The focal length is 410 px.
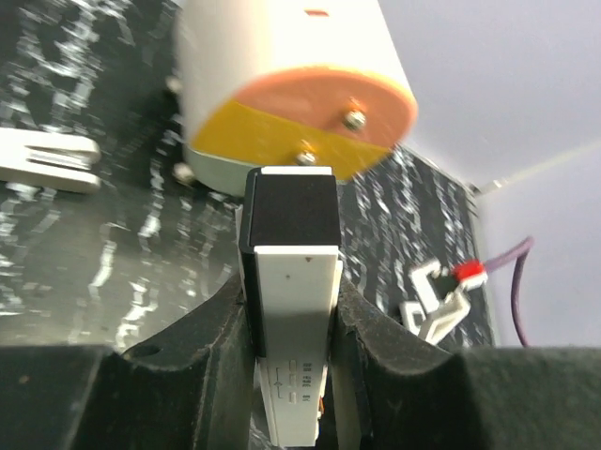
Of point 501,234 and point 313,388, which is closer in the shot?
point 313,388

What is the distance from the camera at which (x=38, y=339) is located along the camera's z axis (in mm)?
338

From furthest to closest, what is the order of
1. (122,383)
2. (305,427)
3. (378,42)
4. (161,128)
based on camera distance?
(161,128) → (378,42) → (305,427) → (122,383)

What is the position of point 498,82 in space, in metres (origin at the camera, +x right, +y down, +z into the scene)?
(0.364, -0.262, 0.746)

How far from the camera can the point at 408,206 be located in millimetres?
802

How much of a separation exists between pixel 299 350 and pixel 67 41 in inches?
19.33

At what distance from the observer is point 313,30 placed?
33.9cm

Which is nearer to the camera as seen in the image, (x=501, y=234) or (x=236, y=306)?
(x=236, y=306)

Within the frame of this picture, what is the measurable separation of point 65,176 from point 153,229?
0.333 feet

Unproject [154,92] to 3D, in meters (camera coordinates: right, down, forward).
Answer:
(-0.183, -0.167, 0.508)

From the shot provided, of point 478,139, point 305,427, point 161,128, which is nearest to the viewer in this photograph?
point 305,427

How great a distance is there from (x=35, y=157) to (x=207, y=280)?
207 millimetres

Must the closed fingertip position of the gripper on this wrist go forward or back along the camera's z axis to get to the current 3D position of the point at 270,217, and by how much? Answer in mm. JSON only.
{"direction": "back", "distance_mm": 53}

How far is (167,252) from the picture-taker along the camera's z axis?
1.450 ft

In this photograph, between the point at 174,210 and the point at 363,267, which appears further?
the point at 363,267

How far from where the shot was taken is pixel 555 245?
0.863 metres

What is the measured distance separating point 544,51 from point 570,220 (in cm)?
36.9

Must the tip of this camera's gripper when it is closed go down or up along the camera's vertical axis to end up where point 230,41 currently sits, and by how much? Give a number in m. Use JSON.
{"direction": "up", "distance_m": 0.180}

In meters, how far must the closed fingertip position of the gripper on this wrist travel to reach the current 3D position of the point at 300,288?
0.050

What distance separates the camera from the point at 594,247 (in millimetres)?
801

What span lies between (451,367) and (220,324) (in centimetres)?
6.3

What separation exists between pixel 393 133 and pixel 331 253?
377 mm

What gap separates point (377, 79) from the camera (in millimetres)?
356

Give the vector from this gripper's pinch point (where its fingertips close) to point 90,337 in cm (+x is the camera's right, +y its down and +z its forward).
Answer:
(-18.7, 8.3, 21.5)

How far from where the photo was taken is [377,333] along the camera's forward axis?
88 mm

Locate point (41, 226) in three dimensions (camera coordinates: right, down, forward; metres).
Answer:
(-0.239, 0.001, 0.372)

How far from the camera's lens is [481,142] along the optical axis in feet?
2.905
